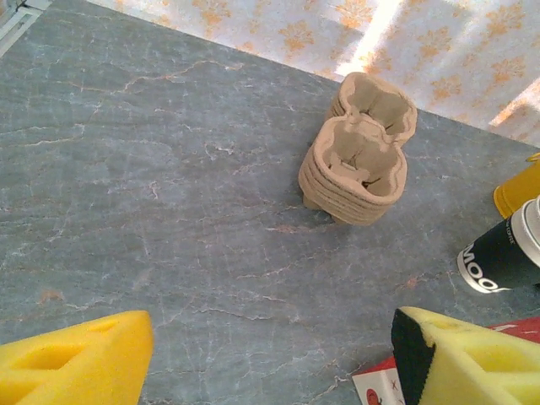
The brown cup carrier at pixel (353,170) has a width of 4 inches.
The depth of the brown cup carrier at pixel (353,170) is 16 inches.
